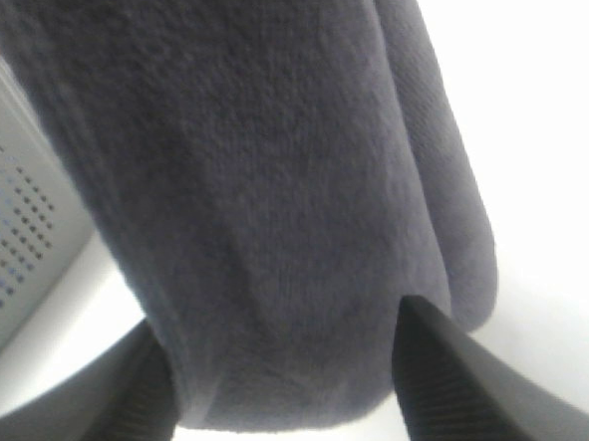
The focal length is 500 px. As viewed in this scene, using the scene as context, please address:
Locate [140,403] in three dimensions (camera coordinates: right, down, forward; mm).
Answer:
(-25, 30, 84)

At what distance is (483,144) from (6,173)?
350mm

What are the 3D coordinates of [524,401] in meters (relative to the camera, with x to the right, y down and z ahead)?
(0.034, 0.027, 0.076)

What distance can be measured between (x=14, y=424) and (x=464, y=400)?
0.066 m

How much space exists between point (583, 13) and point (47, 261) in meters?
0.535

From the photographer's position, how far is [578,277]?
1.057ft

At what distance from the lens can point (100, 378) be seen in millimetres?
81

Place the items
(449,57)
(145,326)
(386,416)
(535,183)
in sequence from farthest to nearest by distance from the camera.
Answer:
(449,57), (535,183), (386,416), (145,326)

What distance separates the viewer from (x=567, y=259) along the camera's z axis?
331 millimetres

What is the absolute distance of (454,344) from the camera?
9.4 cm

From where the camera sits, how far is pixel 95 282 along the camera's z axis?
386mm

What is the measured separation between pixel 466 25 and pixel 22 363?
50.0 centimetres

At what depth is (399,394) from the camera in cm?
11.7

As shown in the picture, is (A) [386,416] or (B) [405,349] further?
(A) [386,416]

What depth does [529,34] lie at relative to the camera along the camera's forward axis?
48.5 centimetres

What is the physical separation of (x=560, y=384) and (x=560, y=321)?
1.57 inches

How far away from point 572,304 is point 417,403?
0.253m

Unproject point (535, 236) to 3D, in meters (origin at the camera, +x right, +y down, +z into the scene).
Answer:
(0.165, 0.011, 0.346)

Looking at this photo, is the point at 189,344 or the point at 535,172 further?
the point at 535,172

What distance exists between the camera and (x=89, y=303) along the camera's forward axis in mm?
375

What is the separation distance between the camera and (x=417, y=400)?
10.5cm

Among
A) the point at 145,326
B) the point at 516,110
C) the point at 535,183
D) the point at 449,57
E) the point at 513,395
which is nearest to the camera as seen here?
the point at 513,395

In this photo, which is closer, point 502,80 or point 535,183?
point 535,183
